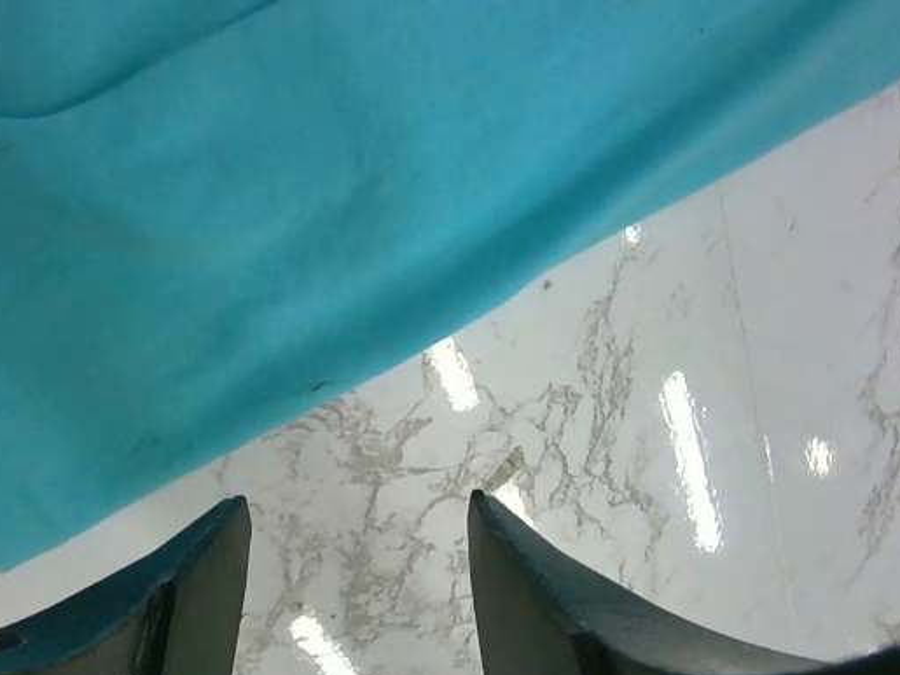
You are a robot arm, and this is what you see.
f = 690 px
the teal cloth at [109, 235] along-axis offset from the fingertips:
6.8 centimetres
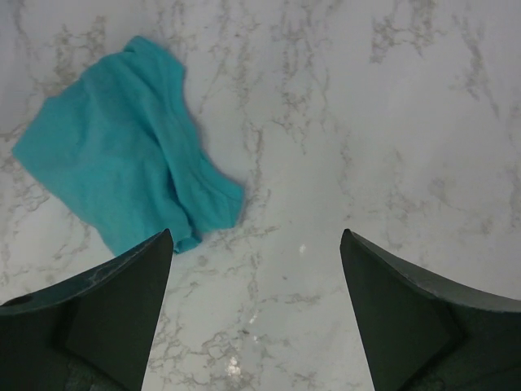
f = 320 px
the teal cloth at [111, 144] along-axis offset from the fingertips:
15.6 centimetres
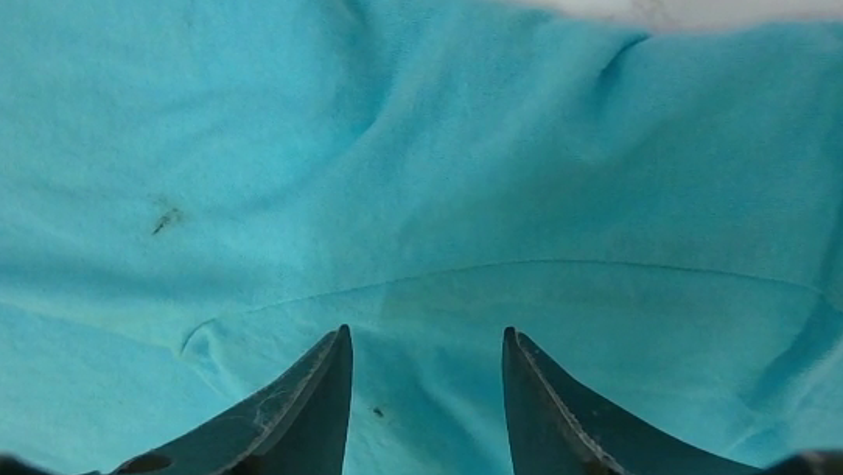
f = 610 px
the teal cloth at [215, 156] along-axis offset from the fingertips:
5.5 centimetres
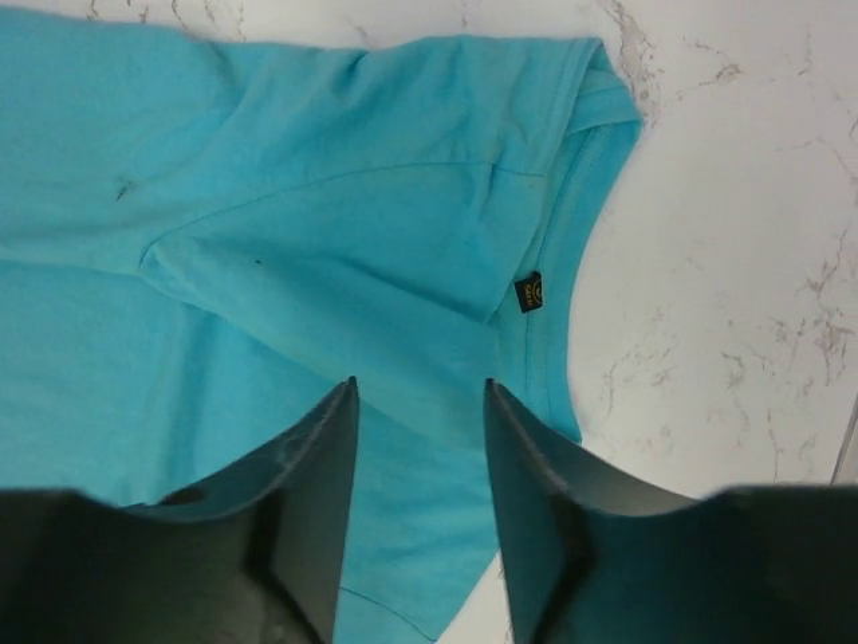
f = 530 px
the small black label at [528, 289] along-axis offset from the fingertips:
9.9 centimetres
